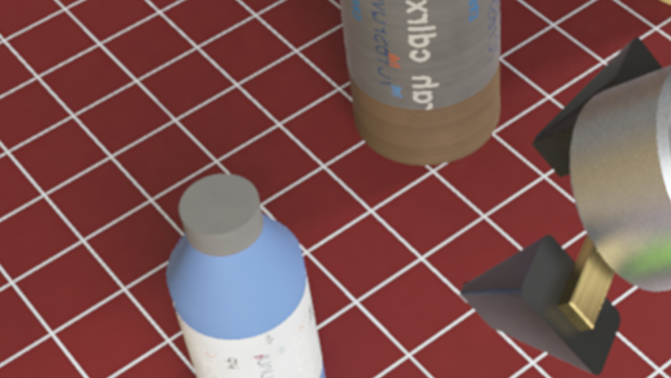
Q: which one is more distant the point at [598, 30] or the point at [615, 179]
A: point at [598, 30]
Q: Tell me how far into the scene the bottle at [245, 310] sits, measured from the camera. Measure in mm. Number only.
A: 515
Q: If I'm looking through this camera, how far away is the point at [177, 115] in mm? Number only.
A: 716
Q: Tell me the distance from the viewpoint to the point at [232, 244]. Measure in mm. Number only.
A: 501
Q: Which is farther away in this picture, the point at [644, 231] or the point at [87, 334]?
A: point at [87, 334]
